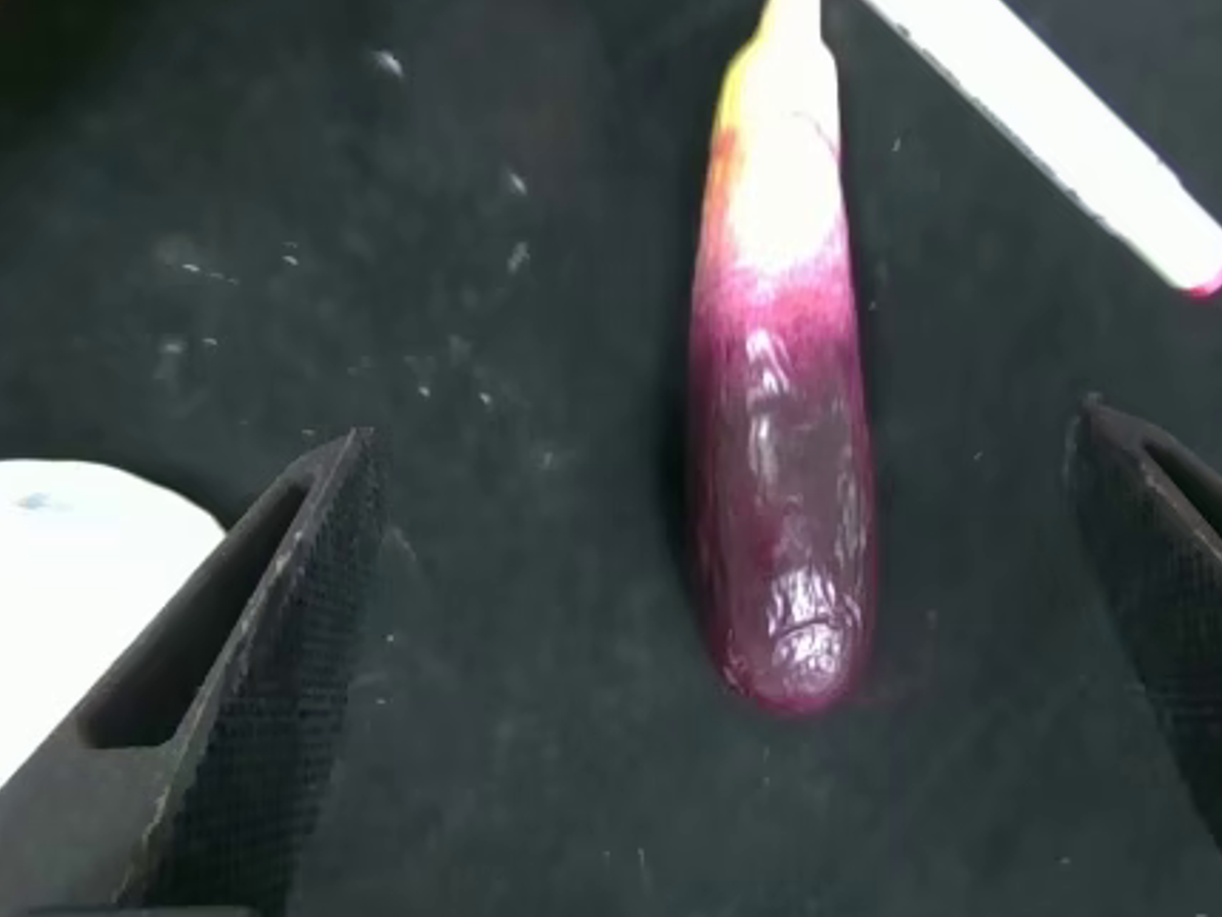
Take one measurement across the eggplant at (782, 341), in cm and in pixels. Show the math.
Actual size ≈ 3.6 cm
Endpoints: (690, 345), (858, 339)
Size in the image = √((858 - 690)² + (345 - 339)²) = 168 px
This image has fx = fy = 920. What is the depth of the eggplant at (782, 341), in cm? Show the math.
Depth = focal length × actual size / size in the image = 920 × 3.6 / 168 = 19.7 cm
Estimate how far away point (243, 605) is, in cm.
9.1
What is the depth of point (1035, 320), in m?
0.234
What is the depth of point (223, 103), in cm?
19.4
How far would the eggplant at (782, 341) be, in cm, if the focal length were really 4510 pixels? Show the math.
Depth = focal length × actual size / size in the image = 4510 × 3.6 / 168 = 96.6 cm
